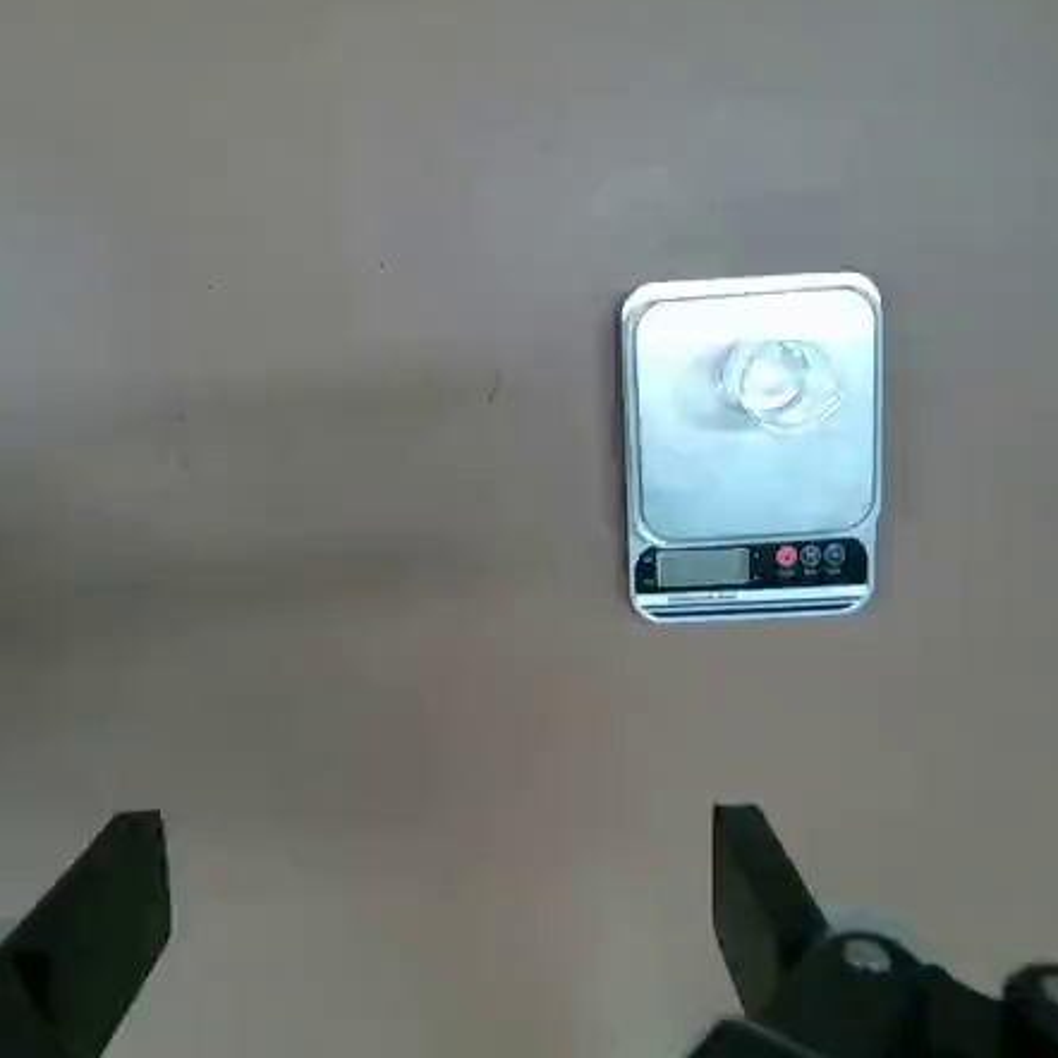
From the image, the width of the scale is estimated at 14.5 centimeters.
